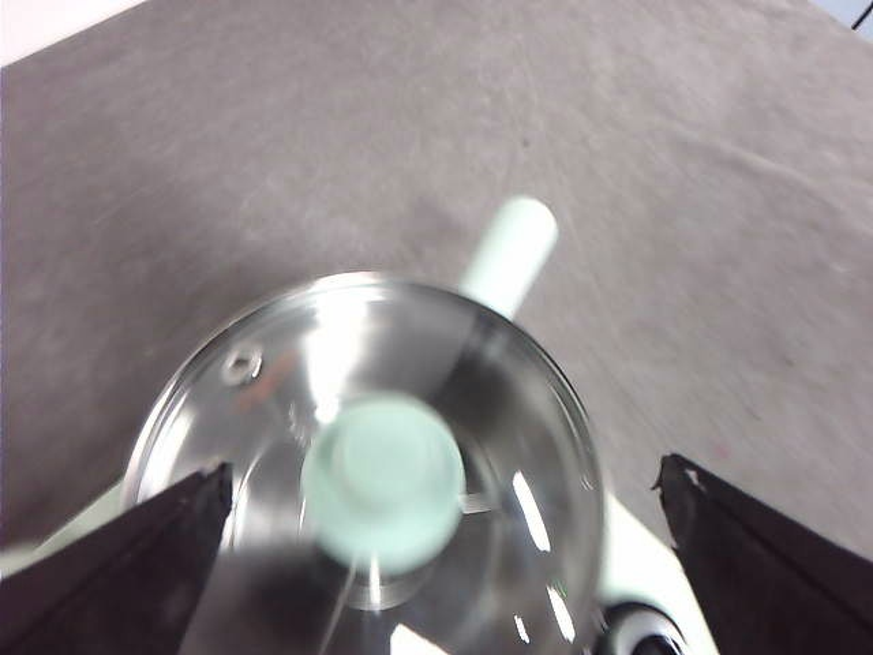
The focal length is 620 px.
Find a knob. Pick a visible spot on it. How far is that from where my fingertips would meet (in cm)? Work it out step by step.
Where the fingertips would meet: at (451, 477), depth ≈ 12.3 cm
Knob: at (383, 481), depth ≈ 16.8 cm
Forward = object depth - fingertip depth = 16.8 - 12.3 = 4.5 cm
Right of the fingertips ≈ -1.8 cm
Down from the fingertips ≈ 1.2 cm
Total distance = √(forward² + right² + down²) = √(4.5² + (-1.8)² + 1.2²) = 5.0 cm
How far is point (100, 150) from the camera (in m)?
0.417
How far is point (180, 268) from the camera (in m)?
0.387
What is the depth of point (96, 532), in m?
0.094
